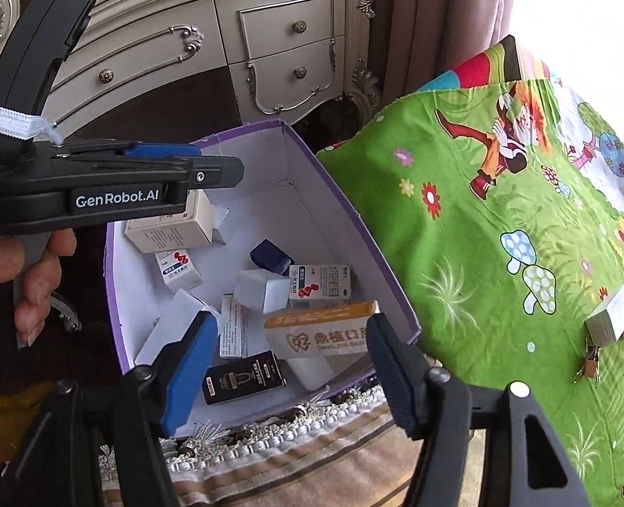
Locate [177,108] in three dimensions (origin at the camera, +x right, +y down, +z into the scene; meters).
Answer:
(-0.266, -0.291, 0.487)

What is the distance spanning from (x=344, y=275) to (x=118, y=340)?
0.240 metres

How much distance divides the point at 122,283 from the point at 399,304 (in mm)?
277

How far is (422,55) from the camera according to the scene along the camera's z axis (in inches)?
20.07

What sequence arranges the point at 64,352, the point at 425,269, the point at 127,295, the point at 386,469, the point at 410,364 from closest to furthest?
the point at 410,364 → the point at 386,469 → the point at 425,269 → the point at 127,295 → the point at 64,352

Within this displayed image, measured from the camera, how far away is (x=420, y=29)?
0.456 m

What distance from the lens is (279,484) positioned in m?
0.111

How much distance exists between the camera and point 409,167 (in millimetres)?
265

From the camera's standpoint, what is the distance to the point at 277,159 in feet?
1.290

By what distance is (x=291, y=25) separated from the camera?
1.415 feet

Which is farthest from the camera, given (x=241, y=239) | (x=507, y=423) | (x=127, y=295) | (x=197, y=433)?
(x=241, y=239)

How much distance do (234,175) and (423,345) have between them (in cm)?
19.4

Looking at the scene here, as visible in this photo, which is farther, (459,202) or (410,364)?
(459,202)

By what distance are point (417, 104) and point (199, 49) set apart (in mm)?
398

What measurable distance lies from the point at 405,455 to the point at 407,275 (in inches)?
5.85

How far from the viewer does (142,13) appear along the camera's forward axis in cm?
28.8

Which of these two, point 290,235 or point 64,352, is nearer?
point 290,235

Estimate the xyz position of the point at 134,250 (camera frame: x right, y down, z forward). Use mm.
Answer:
(-220, -2, 315)

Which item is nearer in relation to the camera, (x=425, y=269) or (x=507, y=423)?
(x=507, y=423)

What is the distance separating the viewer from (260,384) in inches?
10.42

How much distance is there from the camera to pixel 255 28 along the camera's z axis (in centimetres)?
40.5

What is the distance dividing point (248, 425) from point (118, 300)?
0.178 m

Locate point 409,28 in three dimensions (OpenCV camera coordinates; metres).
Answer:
(0.224, -0.483, 0.468)
